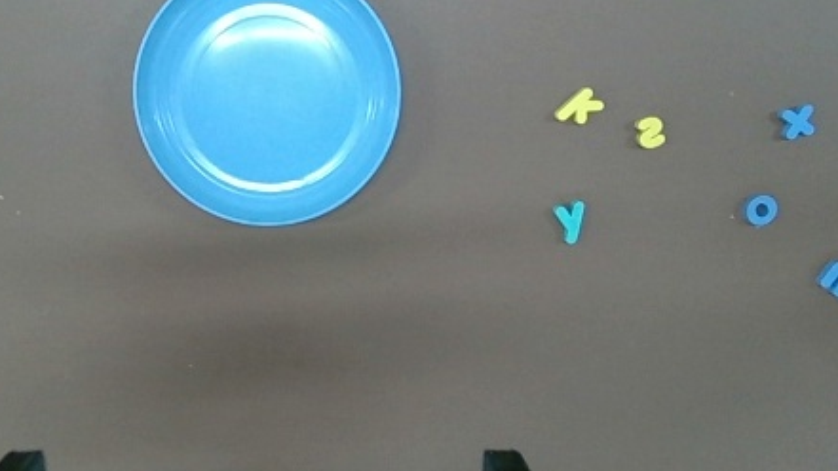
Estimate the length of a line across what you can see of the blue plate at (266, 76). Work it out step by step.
Real size ≈ 19.7 cm
Opposite edges: (133, 92), (399, 92)
Size in pixels = 399 - 133 = 266 px
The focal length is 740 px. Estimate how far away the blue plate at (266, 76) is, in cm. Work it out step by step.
Distance from the camera = focal length * real size / size in pixels = 740 * 19.7 / 266 = 54.8 cm
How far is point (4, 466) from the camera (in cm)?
14.5
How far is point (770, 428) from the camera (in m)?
0.62
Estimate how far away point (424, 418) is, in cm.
61.5
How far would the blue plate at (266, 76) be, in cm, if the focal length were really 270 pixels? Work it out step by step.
Distance from the camera = focal length * real size / size in pixels = 270 * 19.7 / 266 = 20.0 cm
